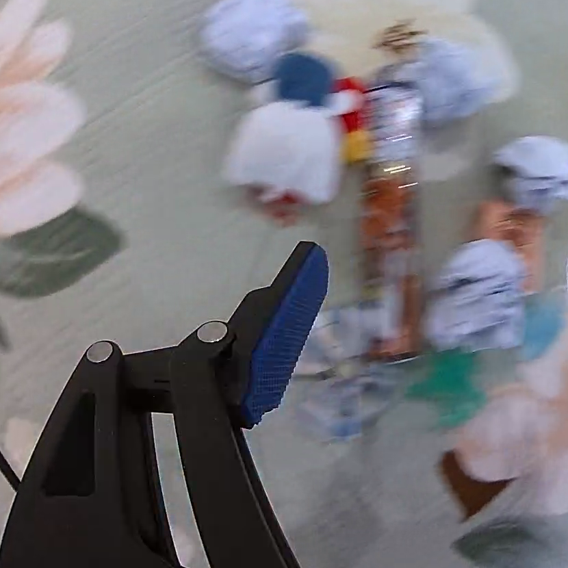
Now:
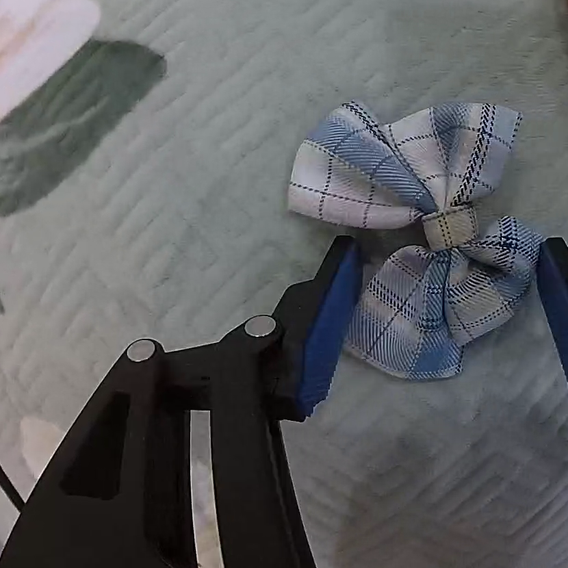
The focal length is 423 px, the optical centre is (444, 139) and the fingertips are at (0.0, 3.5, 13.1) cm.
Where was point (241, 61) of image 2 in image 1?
[166, 250]
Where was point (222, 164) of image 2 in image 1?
[159, 308]
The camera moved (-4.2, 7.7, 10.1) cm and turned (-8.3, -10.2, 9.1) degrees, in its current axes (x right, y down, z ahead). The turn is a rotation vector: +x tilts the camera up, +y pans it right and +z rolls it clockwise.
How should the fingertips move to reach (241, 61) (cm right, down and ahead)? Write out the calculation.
In image 1: (166, 250)
Lens distortion: too large to triangulate
Estimated depth ~ 12.2 cm
Right of the camera ~ -6.5 cm
Down from the camera ~ -2.5 cm
From the fingertips = (right, down, depth) - fingertips = (-6.5, -2.5, 12.2) - (0.0, 3.5, 13.1) = (-6.5, -6.0, -0.9) cm
Between the fingers? no
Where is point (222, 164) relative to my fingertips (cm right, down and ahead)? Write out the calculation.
In image 1: (159, 308)
Lens distortion: too large to triangulate
Estimated depth ~ 11.5 cm
Right of the camera ~ -6.7 cm
Down from the camera ~ 0.8 cm
From the fingertips = (right, down, depth) - fingertips = (-6.7, 0.8, 11.5) - (0.0, 3.5, 13.1) = (-6.7, -2.7, -1.6) cm
Between the fingers? no
